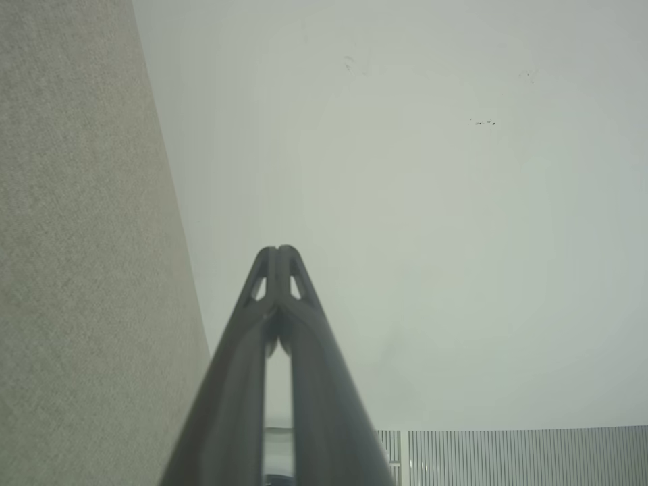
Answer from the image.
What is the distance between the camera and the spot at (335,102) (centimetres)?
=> ~54.6 cm
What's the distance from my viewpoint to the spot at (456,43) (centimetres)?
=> ~50.3 cm
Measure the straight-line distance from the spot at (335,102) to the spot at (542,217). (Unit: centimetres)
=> ~44.7 cm
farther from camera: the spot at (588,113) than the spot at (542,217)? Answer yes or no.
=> No
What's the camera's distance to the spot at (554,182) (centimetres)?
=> ~61.5 cm
